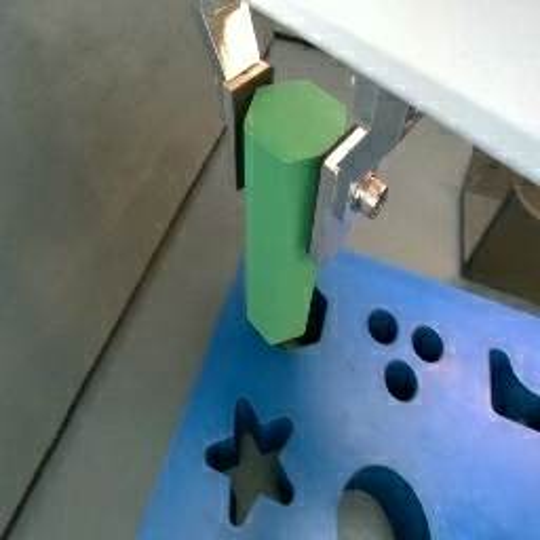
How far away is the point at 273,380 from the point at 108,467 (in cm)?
11.7

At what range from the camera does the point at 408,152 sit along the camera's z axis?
1.139ft

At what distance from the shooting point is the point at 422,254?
0.936ft

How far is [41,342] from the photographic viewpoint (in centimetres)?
20.8

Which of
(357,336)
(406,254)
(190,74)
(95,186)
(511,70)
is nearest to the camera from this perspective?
(511,70)

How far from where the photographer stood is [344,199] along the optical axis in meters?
0.116

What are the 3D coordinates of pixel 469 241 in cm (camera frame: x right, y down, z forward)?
(18.1, -2.0, 28.8)

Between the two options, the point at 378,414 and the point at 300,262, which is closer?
the point at 300,262

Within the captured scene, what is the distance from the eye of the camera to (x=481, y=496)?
0.156 metres

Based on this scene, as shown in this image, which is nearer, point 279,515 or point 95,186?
point 279,515

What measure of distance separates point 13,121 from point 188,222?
135 mm

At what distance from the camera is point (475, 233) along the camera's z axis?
290mm

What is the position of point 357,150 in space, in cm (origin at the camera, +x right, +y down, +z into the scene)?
(3.1, -3.0, 10.8)

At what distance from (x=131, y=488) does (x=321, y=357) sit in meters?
0.132

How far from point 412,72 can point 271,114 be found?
6.5cm

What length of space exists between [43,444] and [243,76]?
0.666ft

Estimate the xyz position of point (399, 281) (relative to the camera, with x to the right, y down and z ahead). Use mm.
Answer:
(88, 4, 212)

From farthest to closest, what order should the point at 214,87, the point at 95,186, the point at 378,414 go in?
the point at 214,87
the point at 95,186
the point at 378,414

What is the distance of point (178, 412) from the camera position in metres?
0.224

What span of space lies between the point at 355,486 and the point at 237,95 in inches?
6.50

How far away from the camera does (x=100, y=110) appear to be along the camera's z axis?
25.7 centimetres

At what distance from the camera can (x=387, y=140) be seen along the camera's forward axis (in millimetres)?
104

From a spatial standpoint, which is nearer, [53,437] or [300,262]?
[300,262]
